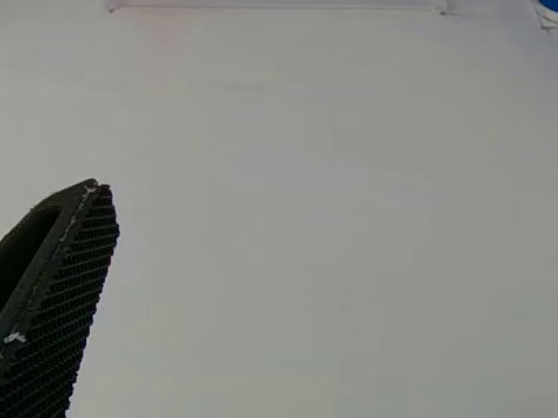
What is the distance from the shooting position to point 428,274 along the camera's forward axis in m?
0.312

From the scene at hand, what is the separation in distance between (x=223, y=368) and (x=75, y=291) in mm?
173

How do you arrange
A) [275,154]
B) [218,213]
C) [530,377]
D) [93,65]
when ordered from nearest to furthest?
1. [530,377]
2. [218,213]
3. [275,154]
4. [93,65]

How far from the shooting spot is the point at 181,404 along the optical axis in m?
0.266

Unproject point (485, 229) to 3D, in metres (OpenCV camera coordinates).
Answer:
(0.092, 0.009, 0.332)

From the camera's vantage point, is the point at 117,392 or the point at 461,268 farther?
the point at 461,268

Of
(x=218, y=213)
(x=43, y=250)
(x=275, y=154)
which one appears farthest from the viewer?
(x=275, y=154)

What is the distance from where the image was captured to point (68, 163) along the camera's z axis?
1.279 ft

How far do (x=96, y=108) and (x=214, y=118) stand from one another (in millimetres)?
68

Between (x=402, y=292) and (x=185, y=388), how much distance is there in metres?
0.094

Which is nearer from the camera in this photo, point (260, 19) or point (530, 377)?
point (530, 377)

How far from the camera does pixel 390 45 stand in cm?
47.8

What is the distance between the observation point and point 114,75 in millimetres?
463

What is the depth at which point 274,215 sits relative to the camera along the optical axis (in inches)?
13.67

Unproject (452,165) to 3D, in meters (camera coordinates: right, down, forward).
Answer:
(0.087, -0.021, 0.373)

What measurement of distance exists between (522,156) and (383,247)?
0.101 m

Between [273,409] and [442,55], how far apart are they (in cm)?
28.3

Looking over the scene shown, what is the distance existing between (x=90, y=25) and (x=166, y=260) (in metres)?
0.252

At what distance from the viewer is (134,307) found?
0.305 m

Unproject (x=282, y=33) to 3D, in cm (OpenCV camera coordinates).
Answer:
(0.3, -11.4, 49.9)

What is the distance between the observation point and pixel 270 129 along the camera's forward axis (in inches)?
15.98

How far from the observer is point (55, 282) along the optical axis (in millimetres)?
104

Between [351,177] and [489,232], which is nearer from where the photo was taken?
[489,232]
